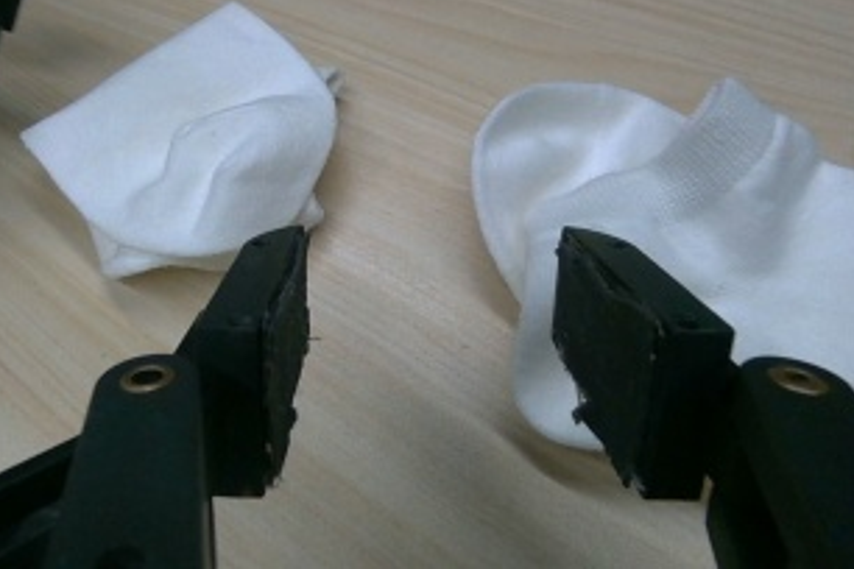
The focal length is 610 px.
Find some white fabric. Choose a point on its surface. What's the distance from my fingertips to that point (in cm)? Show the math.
Where the fingertips would meet: at (426, 269), depth ≈ 11.2 cm
White fabric: at (185, 154), depth ≈ 16.6 cm
Ahead = object depth - fingertip depth = 16.6 - 11.2 = 5.4 cm
Right of the fingertips ≈ -6.2 cm
Down from the fingertips ≈ -2.8 cm
Total distance = sqrt(ahead^2 + right^2 + down^2) = sqrt(5.4^2 + (-6.2)^2 + (-2.8)^2) = 8.7 cm
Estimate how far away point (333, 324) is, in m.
0.156
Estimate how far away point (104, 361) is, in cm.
15.6
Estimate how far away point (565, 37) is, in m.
0.210
